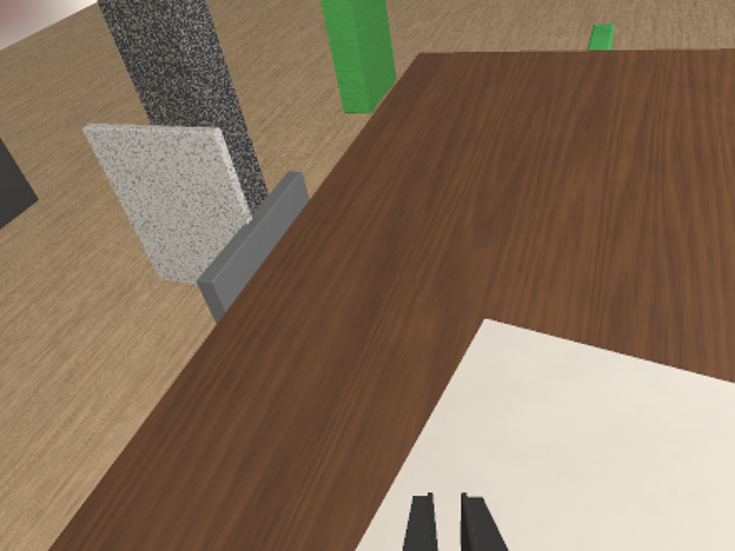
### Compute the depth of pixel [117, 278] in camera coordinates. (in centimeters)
~216.1 cm

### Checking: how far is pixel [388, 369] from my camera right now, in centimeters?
~53.0 cm

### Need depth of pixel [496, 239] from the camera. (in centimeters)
~64.2 cm

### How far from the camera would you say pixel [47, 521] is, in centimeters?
~145.2 cm

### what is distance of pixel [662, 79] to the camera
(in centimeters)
~86.1 cm

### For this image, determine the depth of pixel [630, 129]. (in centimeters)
~76.9 cm

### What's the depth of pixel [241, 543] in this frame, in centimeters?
~43.2 cm

